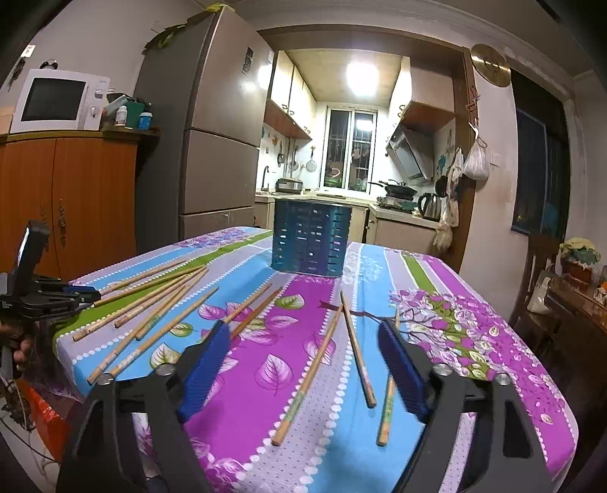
point (x=155, y=136) z-depth: 778 millimeters.
point (x=334, y=236) distance to camera: 430 millimeters.
depth order point (x=351, y=121) vs point (x=225, y=307) - farther: Point (x=351, y=121).
distance to point (x=294, y=89) minus distance to point (x=251, y=219): 759 millimeters.
depth of point (x=217, y=148): 904 millimeters.
the holder at (x=311, y=242) depth (from camera): 437 millimeters.
